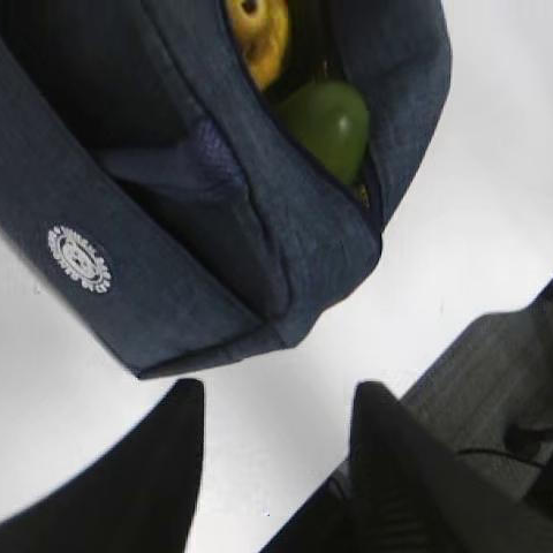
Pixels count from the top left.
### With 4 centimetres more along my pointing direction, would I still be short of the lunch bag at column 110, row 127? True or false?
true

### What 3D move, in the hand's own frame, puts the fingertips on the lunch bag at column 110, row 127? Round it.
0.05 metres left, 0.05 metres up, 0.08 metres forward

